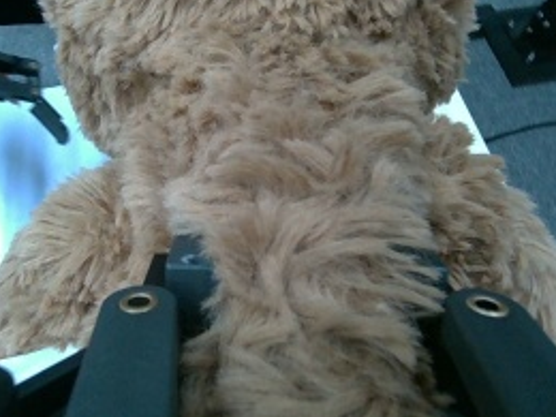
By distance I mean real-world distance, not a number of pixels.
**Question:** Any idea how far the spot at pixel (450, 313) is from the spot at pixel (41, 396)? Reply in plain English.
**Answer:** I'd say 6.1 cm.

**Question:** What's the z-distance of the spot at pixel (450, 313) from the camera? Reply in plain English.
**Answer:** That's 7.4 cm.

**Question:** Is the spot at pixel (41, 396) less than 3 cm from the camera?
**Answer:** No.

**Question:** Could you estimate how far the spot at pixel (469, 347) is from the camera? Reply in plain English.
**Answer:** 6.7 cm or so.

